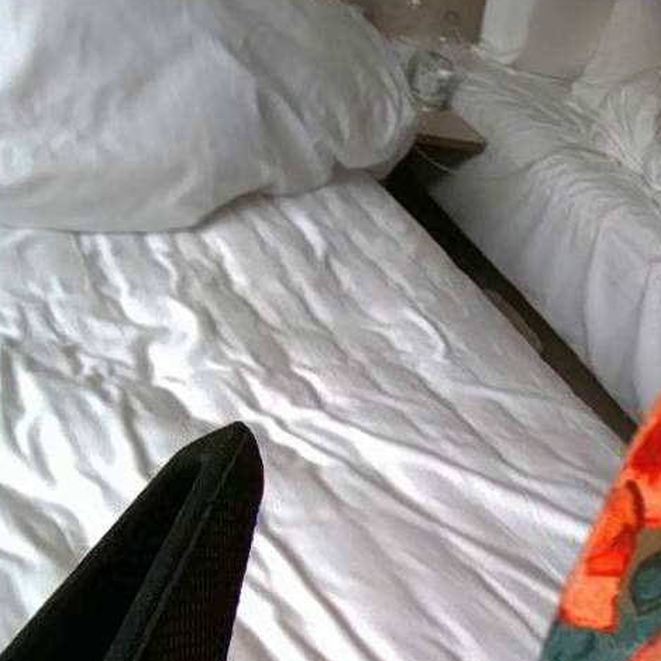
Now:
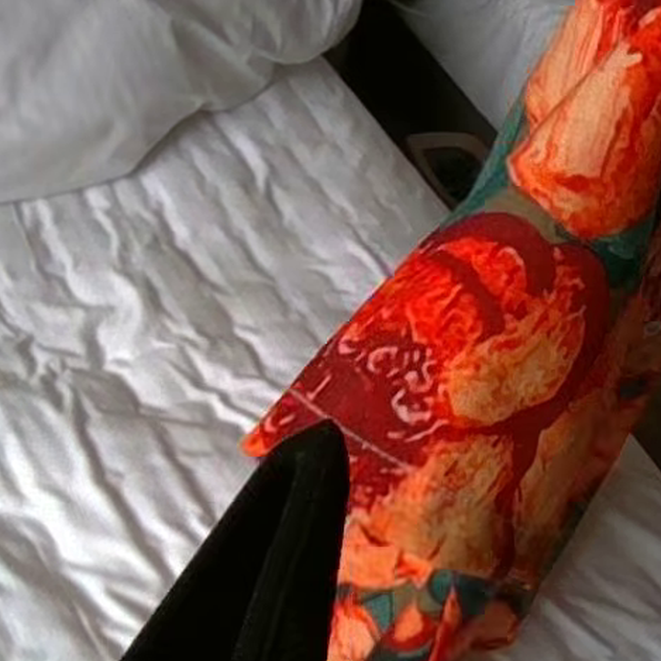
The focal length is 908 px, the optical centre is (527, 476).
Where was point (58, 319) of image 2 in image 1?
[109, 333]
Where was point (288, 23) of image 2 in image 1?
[356, 121]
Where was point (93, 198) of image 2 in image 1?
[153, 242]
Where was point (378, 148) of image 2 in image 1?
[431, 247]
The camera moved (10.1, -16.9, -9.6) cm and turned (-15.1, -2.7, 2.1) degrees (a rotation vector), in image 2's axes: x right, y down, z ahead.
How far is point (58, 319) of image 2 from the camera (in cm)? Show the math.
Same point in image 1: (109, 333)
Lens distortion: small
Without the rotation = (109, 333) rotated by (15.1, 2.7, -2.1) degrees = (120, 93)
Parallax in y = 93 − 319 = -226 px
Pixels from centre = 93 − 476 = -383 px
Depth = (focal length × move down − pixels from centre × move ahead) ÷ parallax = (908 × (-16.9) − (-383) × (-9.6)) ÷ (-226) = (-15345.2 − 3676.8) ÷ (-226) = -19022 ÷ (-226) = 84.2 cm
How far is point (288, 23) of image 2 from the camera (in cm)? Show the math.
Same point in image 1: (356, 121)
Lens distortion: small
Without the rotation = (356, 121) rotated by (15.1, 2.7, -2.1) degrees = (358, -182)
Parallax in y = -182 − 23 = -205 px
Pixels from centre = -182 − 476 = -658 px
Depth = (focal length × move down − pixels from centre × move ahead) ÷ parallax = (908 × (-16.9) − (-658) × (-9.6)) ÷ (-205) = (-15345.2 − 6316.8) ÷ (-205) = -21662 ÷ (-205) = 105.7 cm
